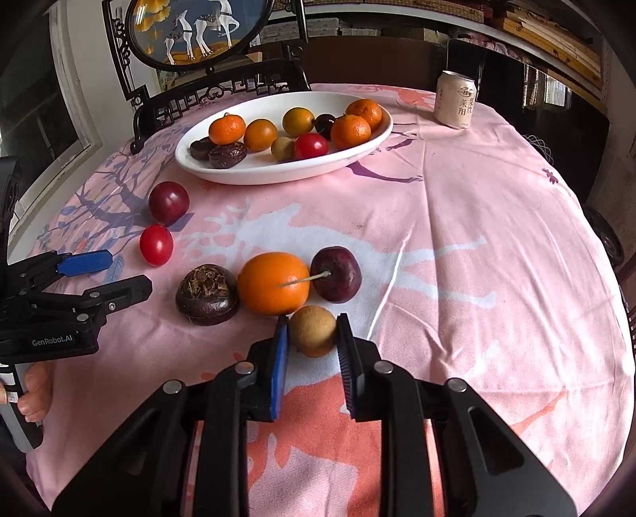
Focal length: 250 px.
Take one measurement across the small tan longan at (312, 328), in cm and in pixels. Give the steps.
True size ≈ 2.6 cm
Edge pixels: (312, 305), (312, 358)
Size in the image = 358 - 305 = 53 px
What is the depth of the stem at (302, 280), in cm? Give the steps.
True size ≈ 2.6 cm
Edge pixels: (281, 287), (330, 272)
Size in the image = √((330 - 281)² + (287 - 272)²) = 51 px
Distance = focal length · true size / size in the image = 250 · 2.6 / 51 = 12.7 cm
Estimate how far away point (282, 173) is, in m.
0.181
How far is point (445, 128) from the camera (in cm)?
29.3
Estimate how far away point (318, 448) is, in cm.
9.1
